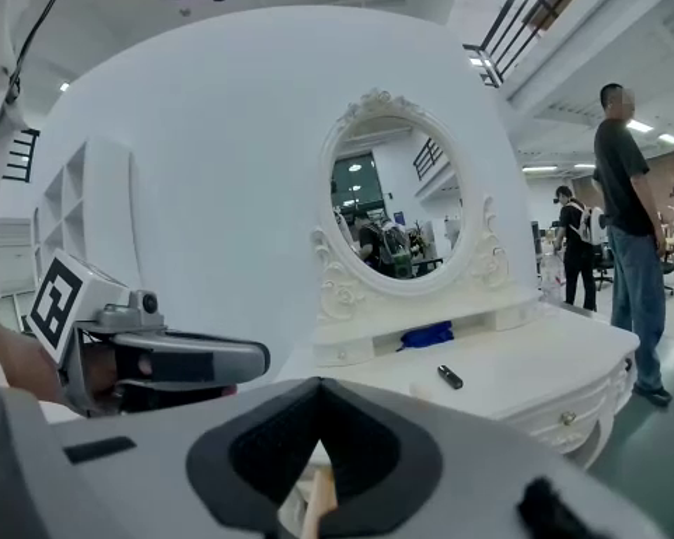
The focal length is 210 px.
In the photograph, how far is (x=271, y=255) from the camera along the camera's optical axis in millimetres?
723

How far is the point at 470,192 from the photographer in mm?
649

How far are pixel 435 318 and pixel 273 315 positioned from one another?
0.54 meters

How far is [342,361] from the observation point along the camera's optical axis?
0.58 m

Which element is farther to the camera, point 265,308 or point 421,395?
point 265,308

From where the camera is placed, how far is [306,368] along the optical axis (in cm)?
60.8

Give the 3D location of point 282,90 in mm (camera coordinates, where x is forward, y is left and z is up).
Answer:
(667, 201, 702)

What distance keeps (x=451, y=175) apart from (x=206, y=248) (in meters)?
0.96

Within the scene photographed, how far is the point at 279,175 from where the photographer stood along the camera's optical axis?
0.70 m

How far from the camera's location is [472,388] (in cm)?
36.4

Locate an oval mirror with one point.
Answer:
(395, 205)

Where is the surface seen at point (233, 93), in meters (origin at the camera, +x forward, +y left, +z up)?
(0.684, 0.424, 0.752)

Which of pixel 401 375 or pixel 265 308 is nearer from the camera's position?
pixel 401 375

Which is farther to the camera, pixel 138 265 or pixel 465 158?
pixel 138 265

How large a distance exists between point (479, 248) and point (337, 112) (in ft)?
2.23

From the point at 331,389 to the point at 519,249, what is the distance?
87.0cm

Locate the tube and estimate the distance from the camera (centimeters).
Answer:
[449,375], 40.7 centimeters

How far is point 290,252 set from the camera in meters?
0.72

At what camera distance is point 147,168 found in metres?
0.74
